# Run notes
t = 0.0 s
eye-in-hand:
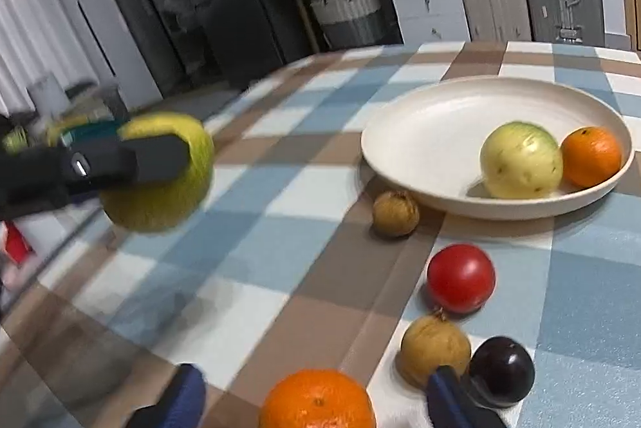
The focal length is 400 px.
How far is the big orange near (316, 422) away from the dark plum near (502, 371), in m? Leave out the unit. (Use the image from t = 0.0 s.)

0.075

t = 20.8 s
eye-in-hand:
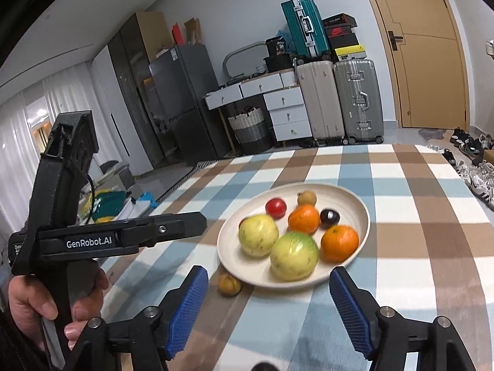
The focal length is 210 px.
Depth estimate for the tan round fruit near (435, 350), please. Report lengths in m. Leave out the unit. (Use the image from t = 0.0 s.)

0.152

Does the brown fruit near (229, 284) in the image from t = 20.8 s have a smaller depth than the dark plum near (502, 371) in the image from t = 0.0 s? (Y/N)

N

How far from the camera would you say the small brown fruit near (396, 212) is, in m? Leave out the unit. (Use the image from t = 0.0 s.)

0.232

